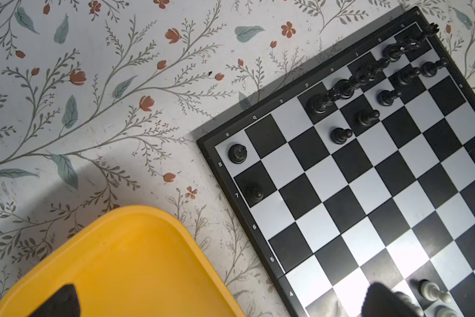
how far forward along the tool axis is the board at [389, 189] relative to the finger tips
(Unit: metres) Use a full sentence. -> Counting only the direction the gripper points, the board at [389, 189] is ahead of the jaw tips by 0.171 metres.
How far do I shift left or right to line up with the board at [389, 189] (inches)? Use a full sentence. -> The lateral offset of the board at [389, 189] from the gripper fingertips is 6.7 inches right.
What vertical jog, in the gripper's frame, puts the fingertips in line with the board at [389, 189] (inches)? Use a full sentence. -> For the arm to point straight at the board at [389, 189], its up/down shift in gripper coordinates is 3.4 inches down.
